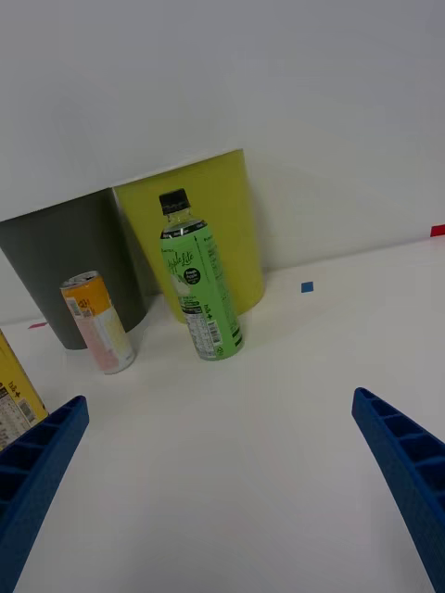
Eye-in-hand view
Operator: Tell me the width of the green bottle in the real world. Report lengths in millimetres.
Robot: Approx. 59 mm
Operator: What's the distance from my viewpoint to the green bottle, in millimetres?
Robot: Approx. 400 mm
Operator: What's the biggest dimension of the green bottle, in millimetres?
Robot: Approx. 206 mm
